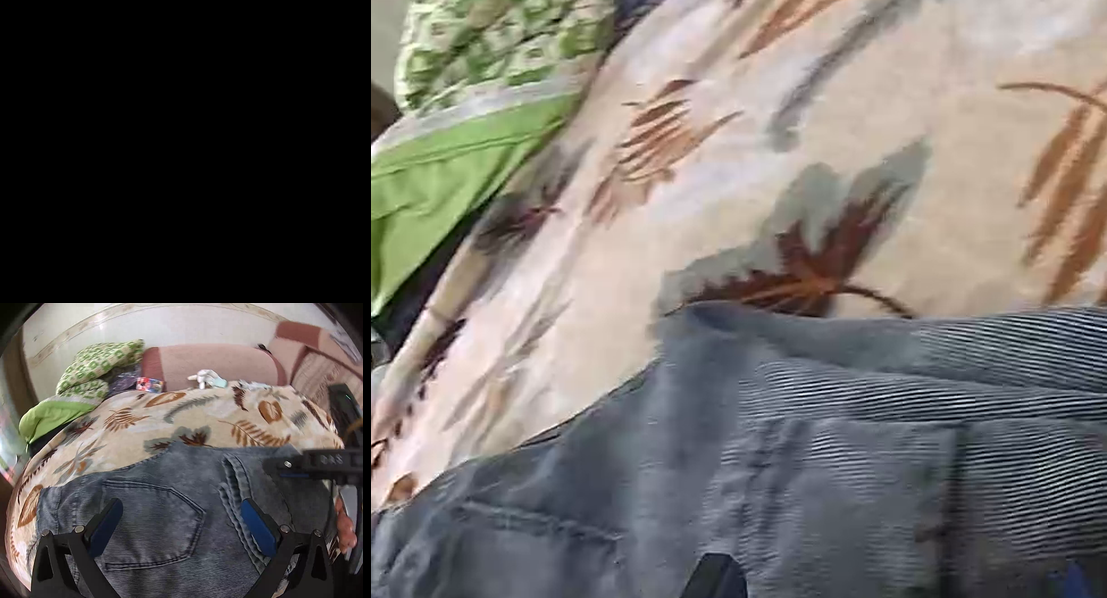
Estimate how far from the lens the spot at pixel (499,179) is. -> The camera is 62.3 centimeters from the spot at pixel (499,179).
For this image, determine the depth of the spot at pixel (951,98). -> Roughly 27.0 centimeters.
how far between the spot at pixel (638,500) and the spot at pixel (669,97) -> Somewhere around 33.1 centimeters.
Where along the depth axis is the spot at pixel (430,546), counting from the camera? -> 29.0 centimeters from the camera.
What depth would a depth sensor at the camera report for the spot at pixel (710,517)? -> Depth: 20.9 centimeters.
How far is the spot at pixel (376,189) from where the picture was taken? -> It's 62.4 centimeters away.
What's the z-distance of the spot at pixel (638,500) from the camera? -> Maybe 24.1 centimeters.
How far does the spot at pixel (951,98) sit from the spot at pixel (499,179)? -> It comes to 47.0 centimeters.
